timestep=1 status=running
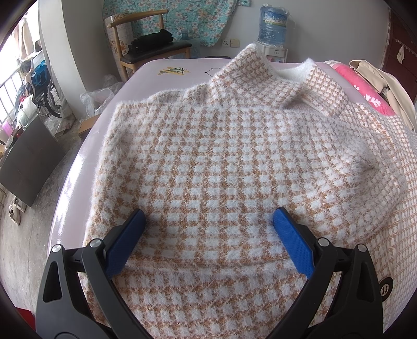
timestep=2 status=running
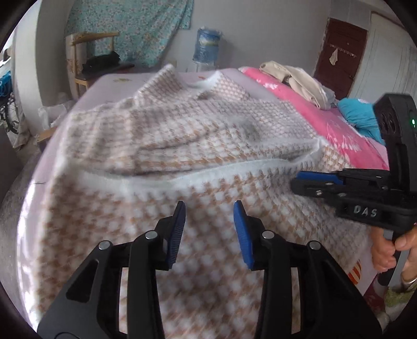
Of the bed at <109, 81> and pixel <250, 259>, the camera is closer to pixel <250, 259>.
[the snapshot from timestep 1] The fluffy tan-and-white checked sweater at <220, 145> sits 15 centimeters from the camera.
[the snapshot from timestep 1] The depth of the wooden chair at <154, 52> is 70 centimeters.
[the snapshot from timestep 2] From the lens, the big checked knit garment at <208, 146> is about 18 centimeters away.
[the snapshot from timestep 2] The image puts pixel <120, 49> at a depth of 111 centimeters.
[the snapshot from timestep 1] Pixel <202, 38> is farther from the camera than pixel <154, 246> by 102 centimeters.
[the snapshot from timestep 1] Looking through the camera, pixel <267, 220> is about 11 centimeters away.
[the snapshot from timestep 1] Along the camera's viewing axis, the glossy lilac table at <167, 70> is 30 centimeters out.
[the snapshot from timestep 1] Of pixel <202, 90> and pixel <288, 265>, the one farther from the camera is pixel <202, 90>.
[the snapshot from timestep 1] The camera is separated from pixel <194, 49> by 118 centimeters.
